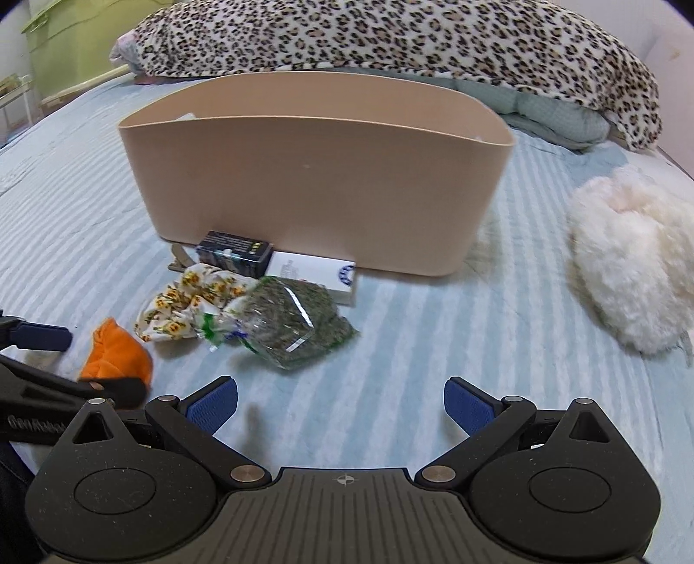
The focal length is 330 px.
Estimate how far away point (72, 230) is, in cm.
25.8
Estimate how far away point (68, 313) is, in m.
0.194
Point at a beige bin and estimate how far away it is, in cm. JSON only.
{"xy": [312, 182], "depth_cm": 18.4}
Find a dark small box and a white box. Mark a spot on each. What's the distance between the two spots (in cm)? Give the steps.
Dark small box: pixel (234, 254), depth ≈ 21.3 cm
White box: pixel (316, 273), depth ≈ 22.0 cm
Gap in the image plane ≈ 5.8 cm
Depth gap = 22.0 − 21.3 = 0.7 cm
Distance = √(gap in the image plane² + depth gap²) = √(5.8² + 0.7²) = 5.8 cm
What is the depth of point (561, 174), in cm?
44.5
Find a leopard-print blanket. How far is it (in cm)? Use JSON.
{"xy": [390, 39], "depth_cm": 49.7}
